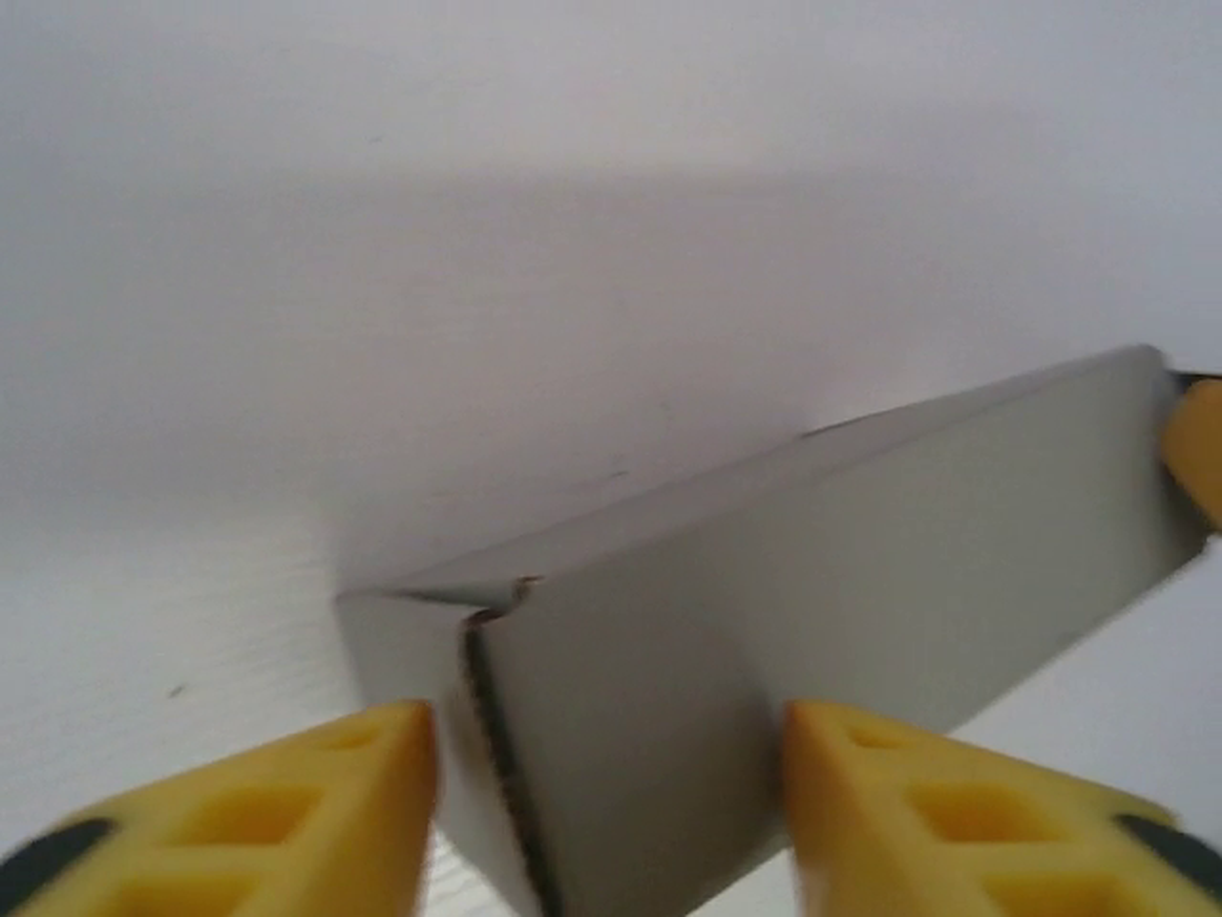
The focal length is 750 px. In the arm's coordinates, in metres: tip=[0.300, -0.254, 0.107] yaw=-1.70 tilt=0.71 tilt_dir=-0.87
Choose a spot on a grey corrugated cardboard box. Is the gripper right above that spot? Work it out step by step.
Grey corrugated cardboard box: at (898, 562)
Going straight down, the gripper lands at: (619, 736)
Gap right in the image ≈ 0.041 m
Gap up in the image ≈ 0.020 m
Image right, in the arm's axes = (cos(yaw), sin(yaw)) = (cos(-1.70), sin(-1.70)) = (-0.129, -0.992)
Image up, in the arm's axes = (-sin(yaw), cos(yaw)) = (0.992, -0.129)
Move = gap right * image right + gap up * image up = 0.041 * (-0.129, -0.992) + 0.020 * (0.992, -0.129) = (0.015, -0.043) m
New position = tip + move = (0.300, -0.254) + (0.015, -0.043) = (0.315, -0.297) m
Distance to move = sqrt(0.015^2 + (-0.043)^2) = 0.046 m
Lined up (within 0.02 m)? 0.046 >= 0.02, so no
